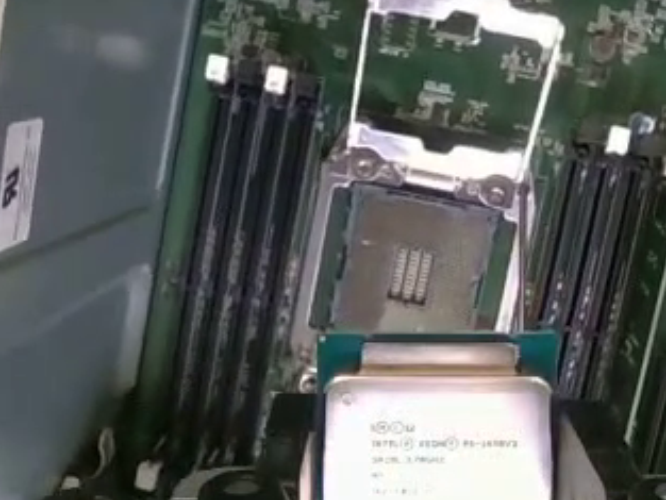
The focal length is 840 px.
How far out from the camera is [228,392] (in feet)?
1.031

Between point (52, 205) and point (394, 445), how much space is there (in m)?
0.113

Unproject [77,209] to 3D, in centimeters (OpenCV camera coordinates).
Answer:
(-6.9, -1.1, 23.1)

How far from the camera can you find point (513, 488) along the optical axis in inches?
6.00

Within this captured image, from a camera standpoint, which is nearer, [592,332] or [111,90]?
[111,90]

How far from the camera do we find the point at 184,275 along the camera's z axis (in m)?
0.307

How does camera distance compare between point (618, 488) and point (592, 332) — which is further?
point (592, 332)

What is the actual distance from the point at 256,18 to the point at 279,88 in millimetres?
33

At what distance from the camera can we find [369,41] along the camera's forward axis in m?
0.287

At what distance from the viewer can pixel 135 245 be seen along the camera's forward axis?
11.29 inches

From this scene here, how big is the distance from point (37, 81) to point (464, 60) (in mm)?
149

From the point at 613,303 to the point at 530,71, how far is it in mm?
85

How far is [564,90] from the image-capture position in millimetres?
283

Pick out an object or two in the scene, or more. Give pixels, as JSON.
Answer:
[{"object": "cpu cover", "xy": [458, 22]}]

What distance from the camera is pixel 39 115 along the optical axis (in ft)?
0.644

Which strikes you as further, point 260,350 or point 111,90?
point 260,350

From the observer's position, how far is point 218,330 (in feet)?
1.020

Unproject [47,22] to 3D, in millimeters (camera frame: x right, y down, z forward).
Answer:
(-64, -51, 187)
